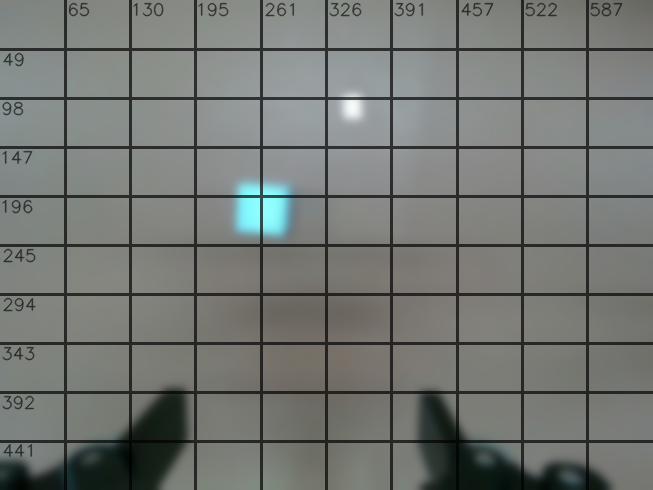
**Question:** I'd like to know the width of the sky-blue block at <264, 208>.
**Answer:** About 2.5 inches.

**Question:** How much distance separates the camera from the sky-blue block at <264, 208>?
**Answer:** About 19.0 inches.

